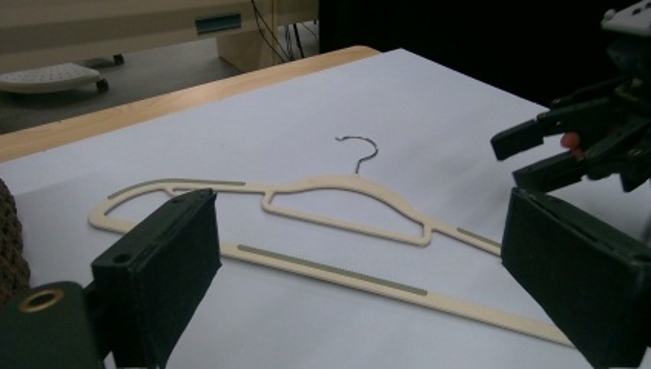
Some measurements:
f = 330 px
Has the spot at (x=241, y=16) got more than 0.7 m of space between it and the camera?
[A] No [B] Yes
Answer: [B] Yes
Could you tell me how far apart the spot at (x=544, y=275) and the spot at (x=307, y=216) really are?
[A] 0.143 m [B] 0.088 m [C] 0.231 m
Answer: [C] 0.231 m
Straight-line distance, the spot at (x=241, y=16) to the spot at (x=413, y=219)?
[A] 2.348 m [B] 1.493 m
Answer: [B] 1.493 m
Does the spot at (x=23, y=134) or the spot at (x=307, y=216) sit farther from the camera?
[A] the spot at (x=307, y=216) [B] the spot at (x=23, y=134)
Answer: [B] the spot at (x=23, y=134)
